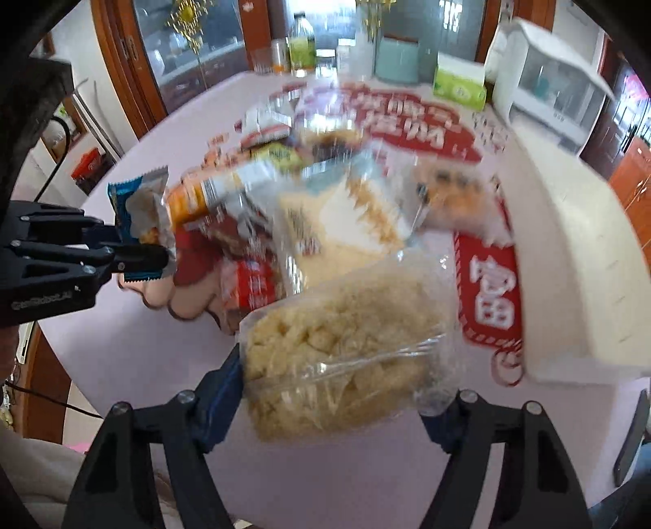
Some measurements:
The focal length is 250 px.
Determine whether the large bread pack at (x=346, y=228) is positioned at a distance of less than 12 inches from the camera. Yes
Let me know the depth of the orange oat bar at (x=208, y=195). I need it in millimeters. 210 millimeters
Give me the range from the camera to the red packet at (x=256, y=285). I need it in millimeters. 170 millimeters
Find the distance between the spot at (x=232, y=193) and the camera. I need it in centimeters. 21.0 centimeters
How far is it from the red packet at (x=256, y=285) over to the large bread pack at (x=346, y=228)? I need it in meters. 0.078 meters
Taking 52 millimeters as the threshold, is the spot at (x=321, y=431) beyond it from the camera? Yes
